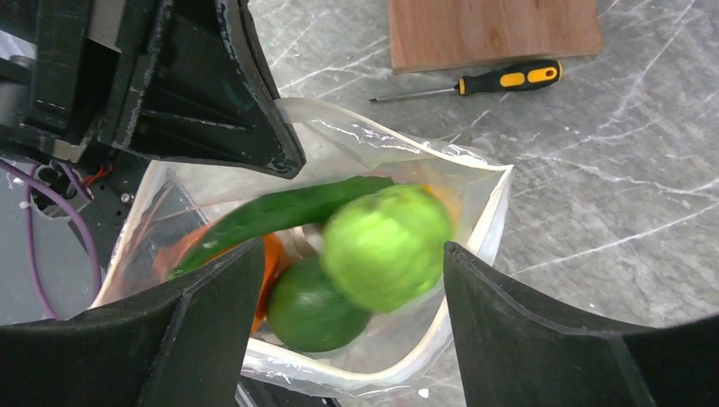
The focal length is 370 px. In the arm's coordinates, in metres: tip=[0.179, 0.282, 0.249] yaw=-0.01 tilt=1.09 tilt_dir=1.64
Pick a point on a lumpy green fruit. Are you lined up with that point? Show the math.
Lumpy green fruit: pixel (387, 232)
Where the gripper would land, going straight down: (365, 254)
Offset right in the picture ≈ 0.012 m
Offset up in the picture ≈ 0.011 m
Picture right, in the arm's axes = (cos(yaw), sin(yaw)) = (cos(-0.01), sin(-0.01)) = (1.000, -0.010)
Picture up, in the arm's axes = (-sin(yaw), cos(yaw)) = (0.010, 1.000)
Move = offset right × picture right + offset up × picture up = 0.012 × (1.000, -0.010) + 0.011 × (0.010, 1.000) = (0.012, 0.011) m
New position = tip + move = (0.179, 0.282) + (0.012, 0.011) = (0.191, 0.293) m
Distance to move = √(0.012² + 0.011²) = 0.016 m
Lined up (within 0.02 m)? 0.016 < 0.02, so yes
